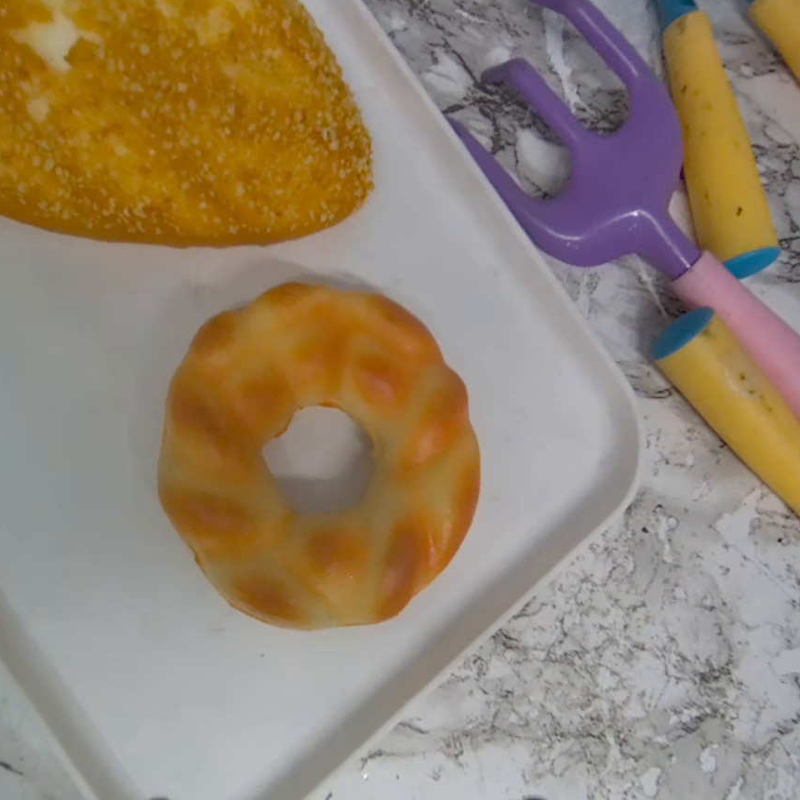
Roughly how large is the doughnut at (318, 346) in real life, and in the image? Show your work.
Physical size ≈ 10.0 cm
Opposite edges: (301, 628), (341, 291)
Apparent size = √((341 − 301)² + (628 − 291)²) = 339 px
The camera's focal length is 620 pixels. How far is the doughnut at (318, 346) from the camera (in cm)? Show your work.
Distance from the camera = focal length × physical size ÷ apparent size = 620 × 10.0 ÷ 339 = 18.3 cm
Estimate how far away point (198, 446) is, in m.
0.183
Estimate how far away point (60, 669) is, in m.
0.191
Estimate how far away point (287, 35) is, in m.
0.184
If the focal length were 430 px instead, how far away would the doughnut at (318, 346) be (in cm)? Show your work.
Distance from the camera = focal length × physical size ÷ apparent size = 430 × 10.0 ÷ 339 = 12.7 cm
